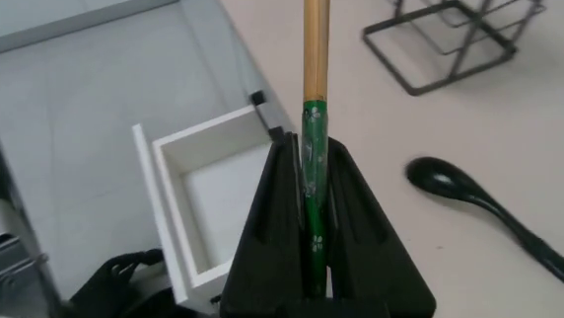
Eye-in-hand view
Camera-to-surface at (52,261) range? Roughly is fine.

115 cm

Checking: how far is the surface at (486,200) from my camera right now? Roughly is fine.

29 cm

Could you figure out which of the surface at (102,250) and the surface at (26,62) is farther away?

the surface at (26,62)

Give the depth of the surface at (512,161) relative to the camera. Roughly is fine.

35 cm

